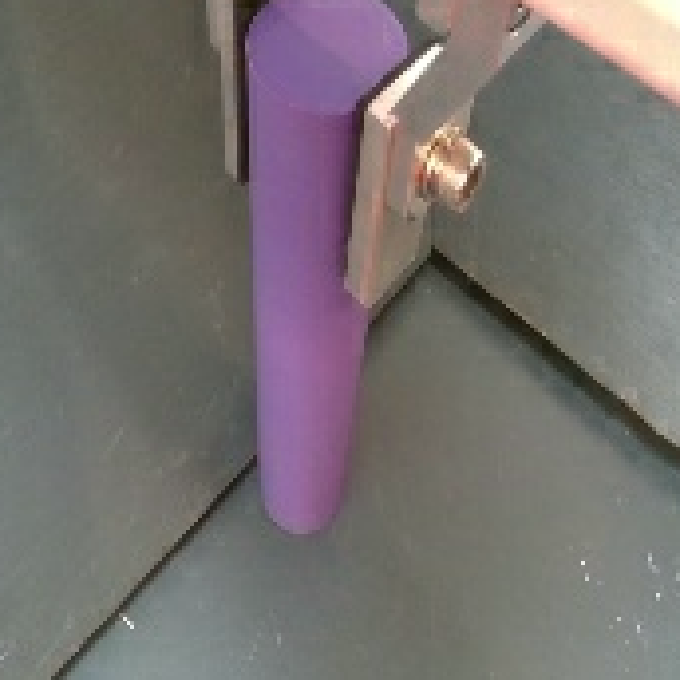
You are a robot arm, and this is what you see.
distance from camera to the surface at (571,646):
220 millimeters
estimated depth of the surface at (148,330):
214 millimeters
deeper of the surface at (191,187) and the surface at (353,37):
the surface at (191,187)
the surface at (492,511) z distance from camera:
242 millimeters
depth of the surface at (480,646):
218 millimeters
